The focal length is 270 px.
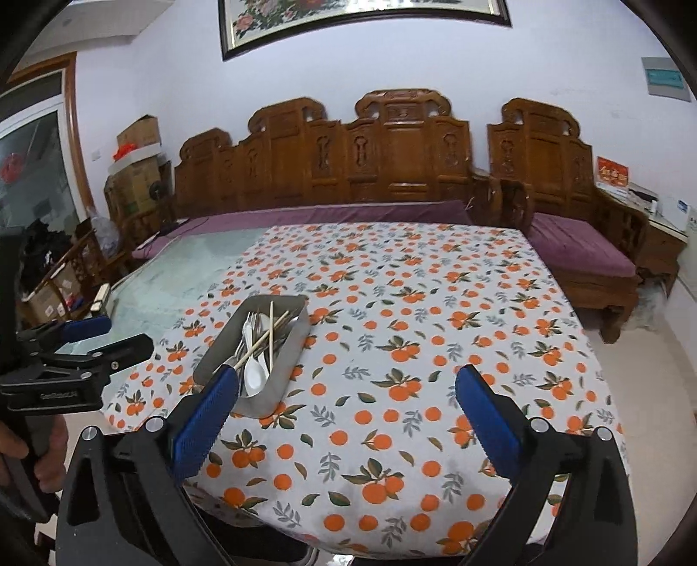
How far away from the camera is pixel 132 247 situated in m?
1.443

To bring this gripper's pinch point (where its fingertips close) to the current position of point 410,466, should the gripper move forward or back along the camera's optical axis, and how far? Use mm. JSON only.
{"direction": "forward", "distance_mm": 120}

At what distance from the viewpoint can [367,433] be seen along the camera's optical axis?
0.292 metres

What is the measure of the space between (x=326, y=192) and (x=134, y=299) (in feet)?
3.771

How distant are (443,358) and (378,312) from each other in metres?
0.150

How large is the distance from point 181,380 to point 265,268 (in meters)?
0.369

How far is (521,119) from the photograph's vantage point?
1.000m

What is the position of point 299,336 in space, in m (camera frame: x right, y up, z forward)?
(-0.074, -0.066, 0.413)

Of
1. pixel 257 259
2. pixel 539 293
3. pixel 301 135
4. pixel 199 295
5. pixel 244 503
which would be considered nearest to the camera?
pixel 244 503

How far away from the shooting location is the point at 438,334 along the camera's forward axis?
1.358 ft

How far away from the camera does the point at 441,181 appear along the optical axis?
4.164ft

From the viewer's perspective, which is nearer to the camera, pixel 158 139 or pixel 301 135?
pixel 301 135

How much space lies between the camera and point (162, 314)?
22.05 inches

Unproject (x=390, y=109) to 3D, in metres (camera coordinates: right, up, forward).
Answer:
(0.235, 0.998, 1.189)

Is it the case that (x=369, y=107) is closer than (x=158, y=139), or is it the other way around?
(x=369, y=107)

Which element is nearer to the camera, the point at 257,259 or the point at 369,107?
the point at 257,259

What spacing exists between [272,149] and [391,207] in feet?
2.782

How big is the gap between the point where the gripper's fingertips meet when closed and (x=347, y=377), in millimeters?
253

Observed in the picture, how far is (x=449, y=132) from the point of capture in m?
1.156

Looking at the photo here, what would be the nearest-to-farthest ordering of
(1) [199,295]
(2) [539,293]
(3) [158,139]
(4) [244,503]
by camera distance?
(4) [244,503] → (2) [539,293] → (1) [199,295] → (3) [158,139]

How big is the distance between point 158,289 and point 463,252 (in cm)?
87.0

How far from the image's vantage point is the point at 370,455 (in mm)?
268

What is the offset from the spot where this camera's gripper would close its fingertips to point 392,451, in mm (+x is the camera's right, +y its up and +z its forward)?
(51, -145, 139)

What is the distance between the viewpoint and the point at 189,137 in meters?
1.559

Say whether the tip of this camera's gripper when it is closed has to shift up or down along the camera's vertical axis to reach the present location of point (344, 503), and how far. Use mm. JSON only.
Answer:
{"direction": "down", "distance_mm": 185}

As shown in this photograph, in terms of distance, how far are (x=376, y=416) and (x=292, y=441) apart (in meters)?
0.110

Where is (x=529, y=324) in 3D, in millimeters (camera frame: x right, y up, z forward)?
(325, -54, 395)
